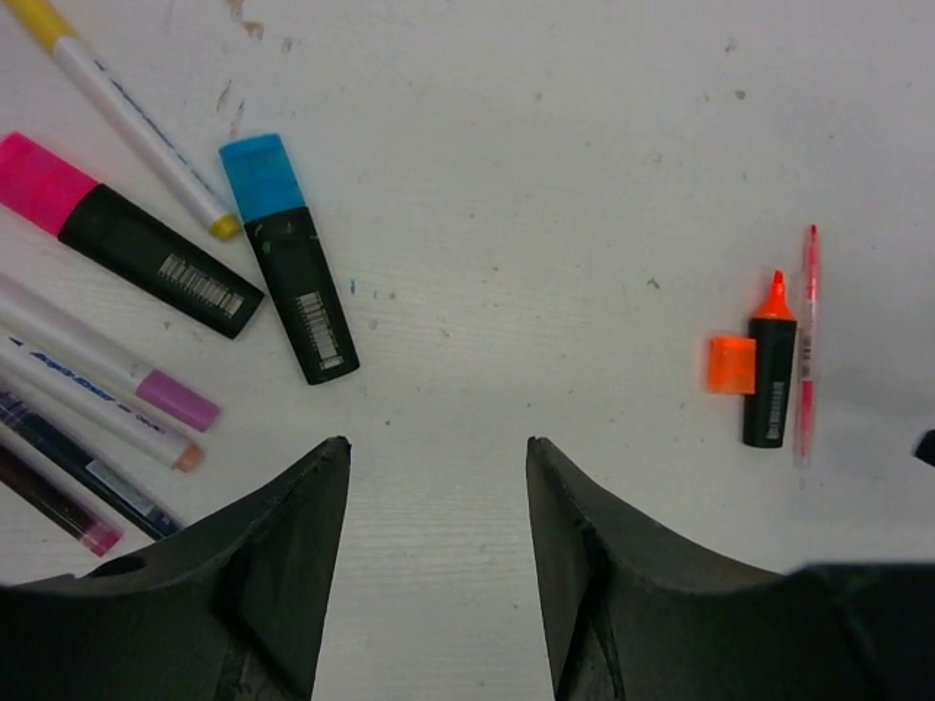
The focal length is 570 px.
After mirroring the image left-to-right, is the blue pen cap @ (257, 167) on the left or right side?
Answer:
Right.
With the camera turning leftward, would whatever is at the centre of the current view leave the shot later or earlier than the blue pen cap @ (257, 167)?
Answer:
Earlier.
